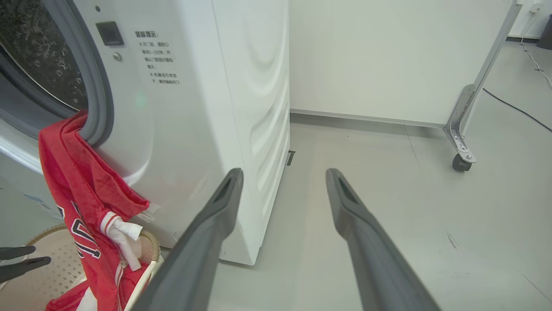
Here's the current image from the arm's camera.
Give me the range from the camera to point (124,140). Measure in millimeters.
305 millimeters

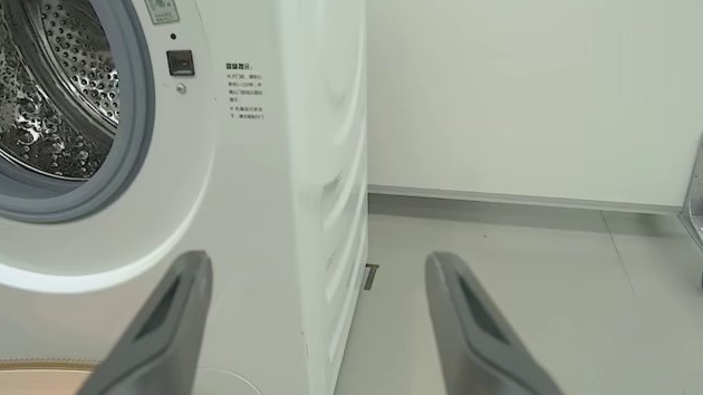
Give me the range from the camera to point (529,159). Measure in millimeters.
1097 millimeters

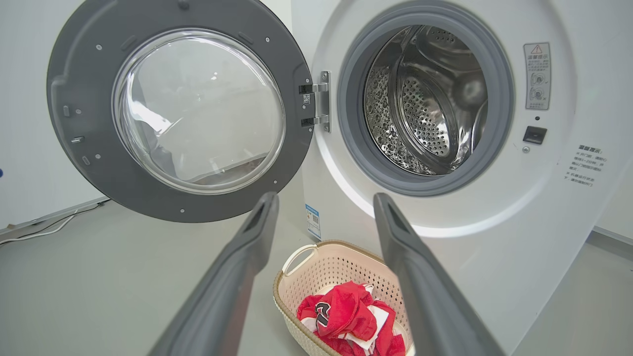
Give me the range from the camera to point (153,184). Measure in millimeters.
451 millimeters

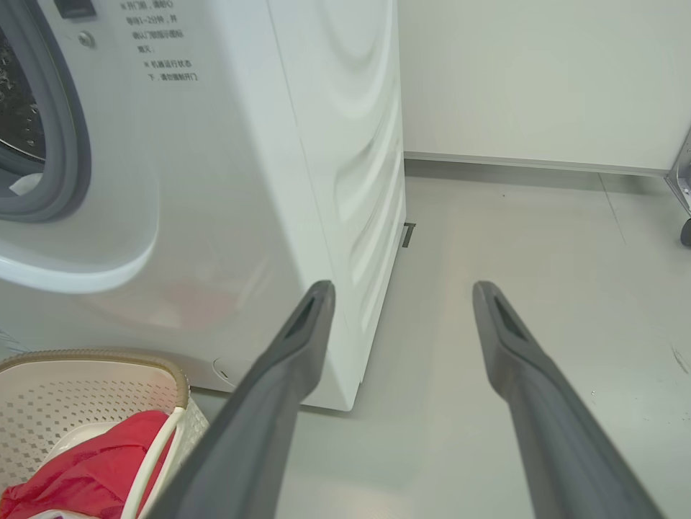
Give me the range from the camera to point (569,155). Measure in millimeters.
752 millimeters

